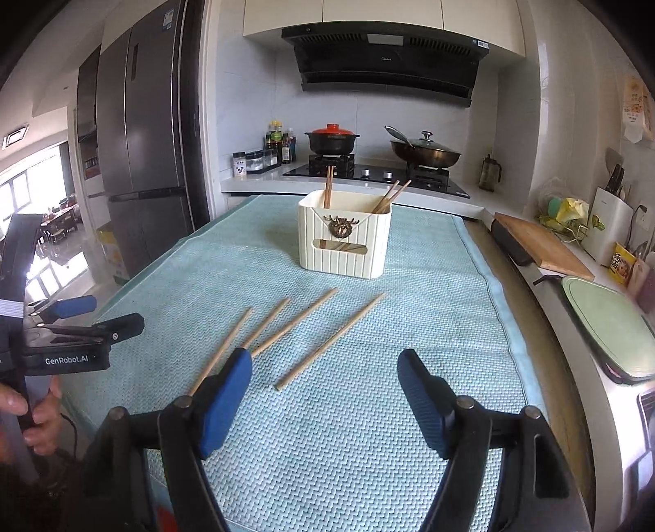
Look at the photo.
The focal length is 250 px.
**Question:** The spot at pixel column 217, row 117 and the spot at pixel column 407, row 93: how much farther off is the second one? In mm, please.
**Answer:** By about 156 mm.

**Question:** Estimate the camera's range to the spot at pixel column 261, row 89. In mm, please.
**Answer:** The camera is 1009 mm from the spot at pixel column 261, row 89.

**Question:** What's the camera's distance to the spot at pixel column 265, row 244? In mm, please.
**Answer:** 568 mm.

**Question:** How much distance lies between the spot at pixel column 169, row 387 and the spot at pixel column 217, row 117, point to point? In mm, please.
**Answer:** That's roughly 994 mm.

